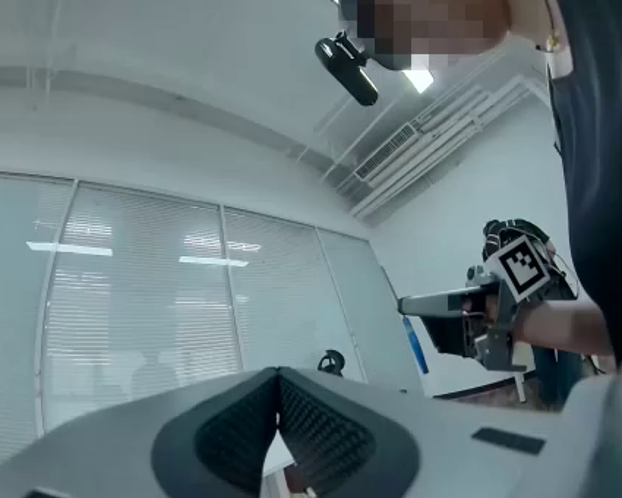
From the camera, how far is pixel (147, 298)?
A. 3.3 feet
B. 2.1 feet
A
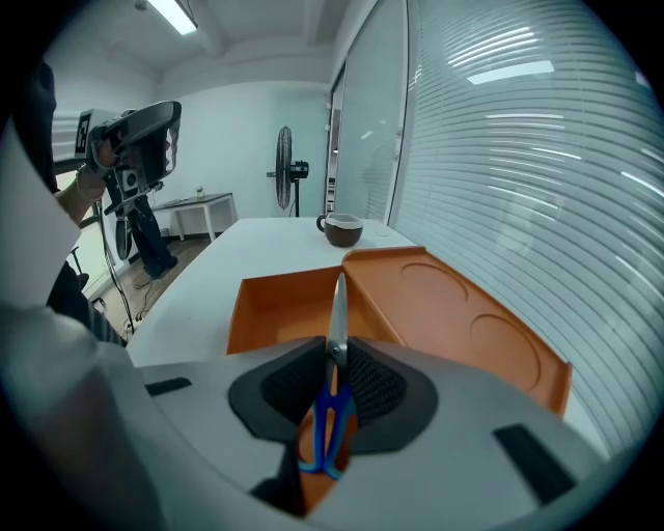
From the camera, how far is pixel (227, 312)?
A. 0.6 feet
B. 0.9 feet
C. 1.3 feet
D. 1.9 feet
A
